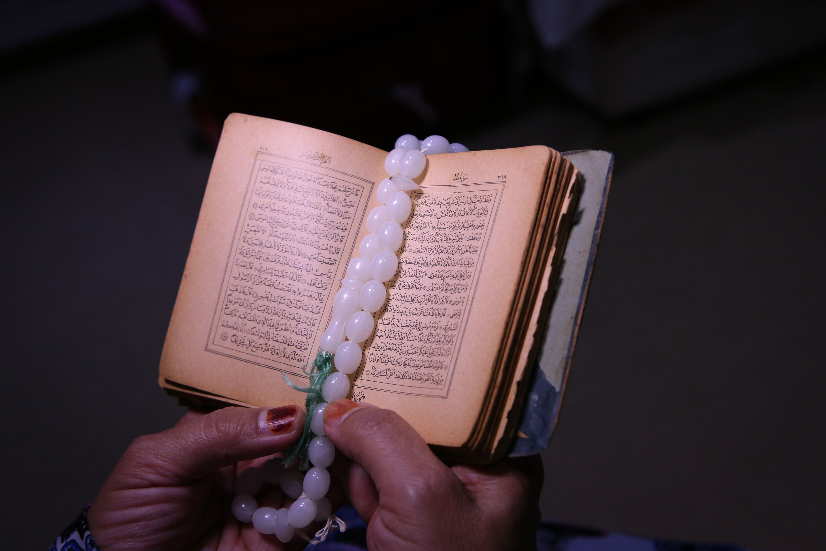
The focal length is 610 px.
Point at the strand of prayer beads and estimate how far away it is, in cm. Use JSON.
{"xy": [340, 352], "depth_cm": 25.3}
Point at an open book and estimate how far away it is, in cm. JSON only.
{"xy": [430, 296], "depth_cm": 25.4}
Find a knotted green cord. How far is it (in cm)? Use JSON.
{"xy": [310, 404], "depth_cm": 25.3}
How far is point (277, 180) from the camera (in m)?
0.27
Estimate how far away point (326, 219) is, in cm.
27.0
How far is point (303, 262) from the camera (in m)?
0.27
